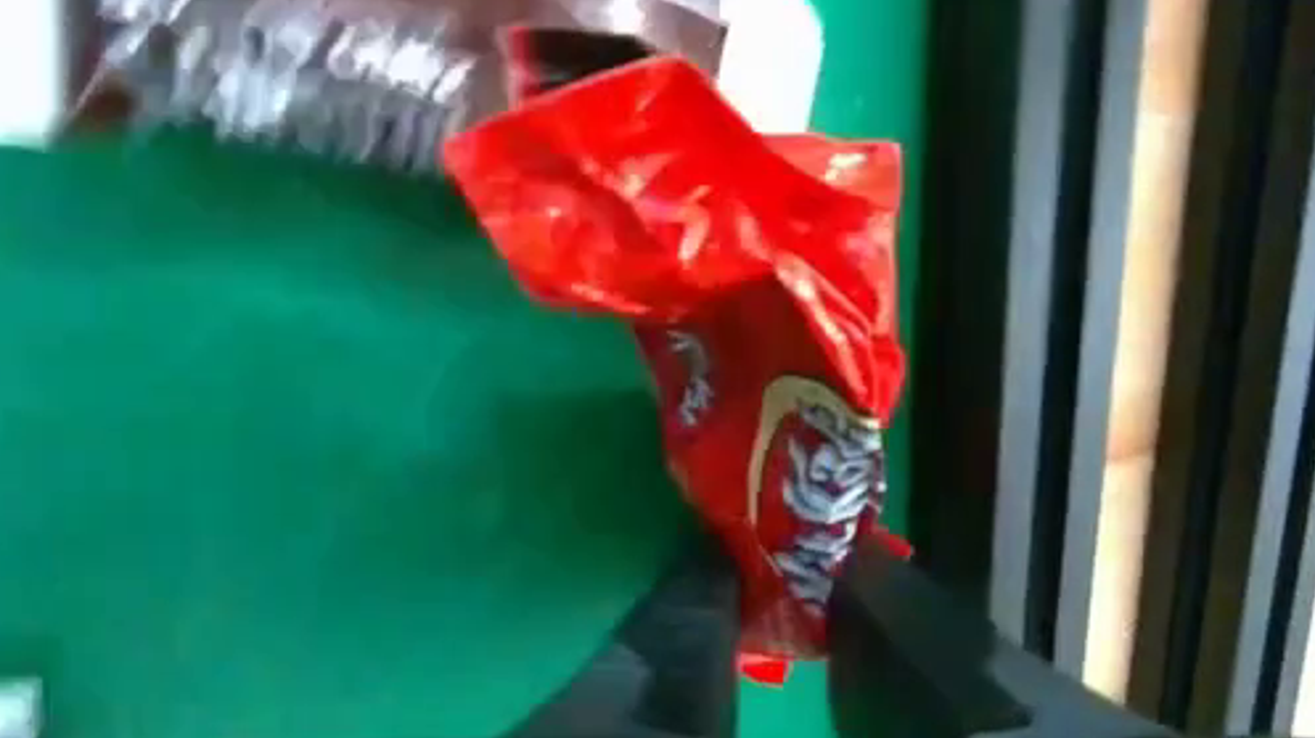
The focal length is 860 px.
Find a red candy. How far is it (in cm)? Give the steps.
Position in the image: (683, 223)
Edge pixels: (617, 70), (880, 498)
Apparent size = √((880 - 617)² + (498 - 70)²) = 502 px
Physical size ≈ 4.7 cm
Depth = focal length · physical size / apparent size = 860 · 4.7 / 502 = 8.1 cm
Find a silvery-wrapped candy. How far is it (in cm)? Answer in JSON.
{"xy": [308, 46], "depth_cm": 7.2}
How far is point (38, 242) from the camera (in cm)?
7.3
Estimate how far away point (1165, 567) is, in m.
0.142
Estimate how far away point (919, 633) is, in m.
0.076
